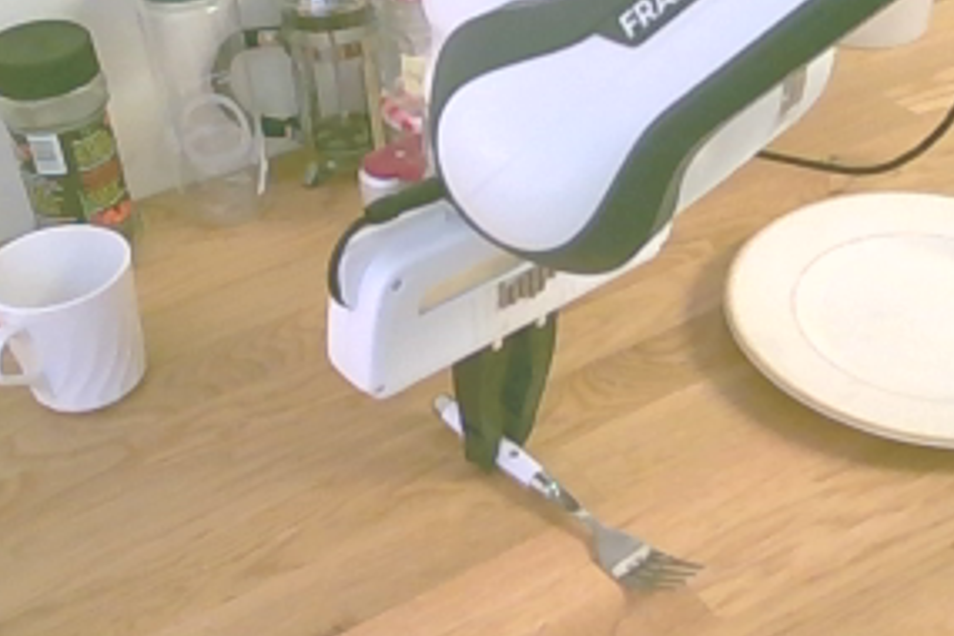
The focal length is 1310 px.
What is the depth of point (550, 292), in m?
0.658
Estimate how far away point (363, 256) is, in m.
0.573
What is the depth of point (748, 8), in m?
0.383
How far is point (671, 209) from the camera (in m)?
0.451
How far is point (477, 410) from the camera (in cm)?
70.4
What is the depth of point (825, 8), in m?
0.372
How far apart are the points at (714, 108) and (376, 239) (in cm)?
21.8
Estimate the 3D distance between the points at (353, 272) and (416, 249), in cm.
3.0
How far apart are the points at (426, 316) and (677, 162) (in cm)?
21.3
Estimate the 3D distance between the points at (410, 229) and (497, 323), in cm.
7.8
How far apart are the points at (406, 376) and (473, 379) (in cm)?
7.9
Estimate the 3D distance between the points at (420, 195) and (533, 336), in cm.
12.7
